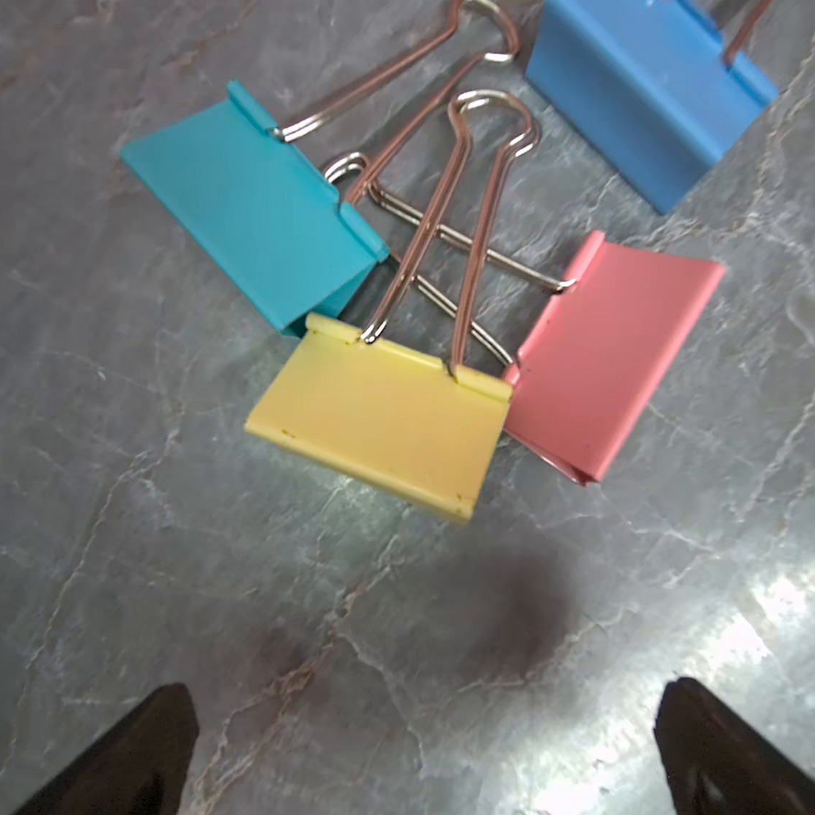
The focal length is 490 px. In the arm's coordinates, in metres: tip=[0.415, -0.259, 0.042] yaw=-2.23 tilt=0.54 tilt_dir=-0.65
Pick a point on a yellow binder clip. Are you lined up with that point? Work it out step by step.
Yellow binder clip: at (390, 413)
Going straight down, the gripper lands at: (428, 648)
Offset right in the image ≈ -0.007 m
Offset up in the image ≈ 0.054 m
Image right, in the arm's axes = (cos(yaw), sin(yaw)) = (cos(-2.23), sin(-2.23)) = (-0.612, -0.790)
Image up, in the arm's axes = (-sin(yaw), cos(yaw)) = (0.790, -0.612)
Move = offset right · image right + offset up · image up = -0.007 · (-0.612, -0.790) + 0.054 · (0.790, -0.612) = (0.047, -0.028) m
Goal = tip + move = (0.415, -0.259) + (0.047, -0.028) = (0.462, -0.287) m
Length of the move = √(0.047² + (-0.028)²) = 0.055 m
Lined up (within 0.02 m)? 0.055 ≥ 0.02, so no
